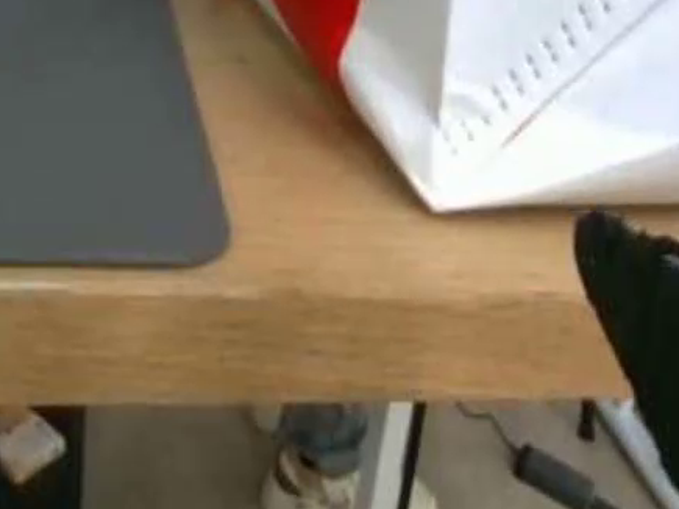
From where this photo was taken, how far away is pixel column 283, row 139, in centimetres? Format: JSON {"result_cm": 22.4}
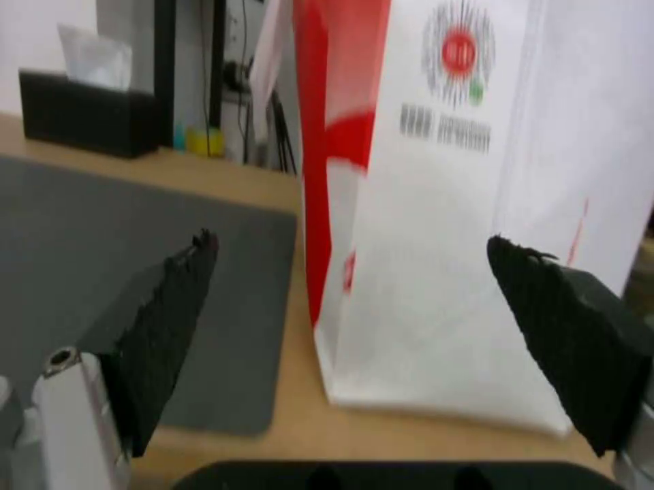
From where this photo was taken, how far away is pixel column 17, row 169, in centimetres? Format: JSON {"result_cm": 47.1}
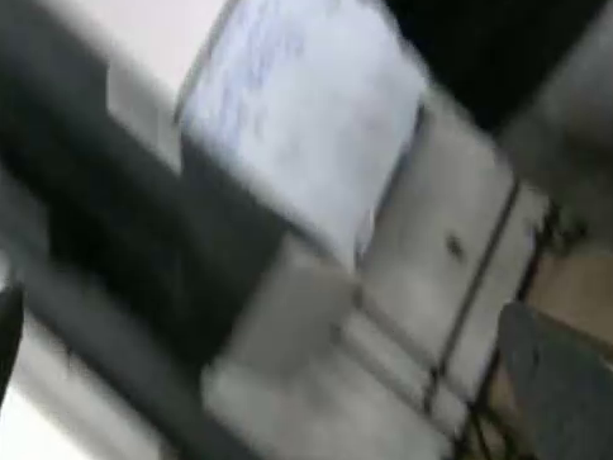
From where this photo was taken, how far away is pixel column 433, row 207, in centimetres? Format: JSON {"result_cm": 282.4}
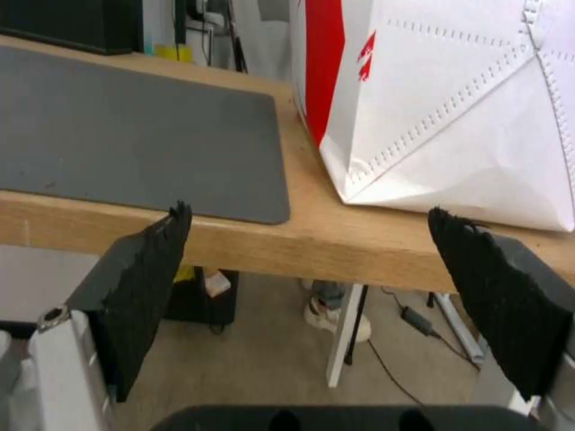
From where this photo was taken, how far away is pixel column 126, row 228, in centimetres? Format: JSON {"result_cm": 16.7}
